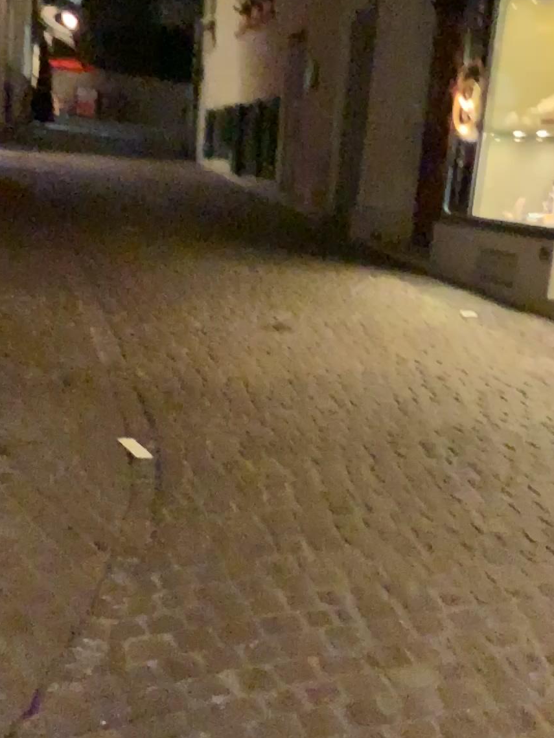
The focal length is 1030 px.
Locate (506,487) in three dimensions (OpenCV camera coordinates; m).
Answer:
(0.78, 0.40, 3.49)

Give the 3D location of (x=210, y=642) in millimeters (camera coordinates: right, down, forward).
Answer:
(-164, 673, 2522)

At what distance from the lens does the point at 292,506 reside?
3300mm

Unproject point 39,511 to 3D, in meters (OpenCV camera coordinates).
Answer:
(-0.72, 0.44, 3.16)

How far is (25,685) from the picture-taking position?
7.63 ft

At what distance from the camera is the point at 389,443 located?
390 centimetres

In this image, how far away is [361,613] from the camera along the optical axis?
8.70ft

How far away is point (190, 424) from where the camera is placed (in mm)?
4018

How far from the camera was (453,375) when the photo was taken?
16.0 ft

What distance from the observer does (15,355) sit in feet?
15.3

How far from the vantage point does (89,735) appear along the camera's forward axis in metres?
2.16

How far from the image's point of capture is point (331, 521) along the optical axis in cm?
320
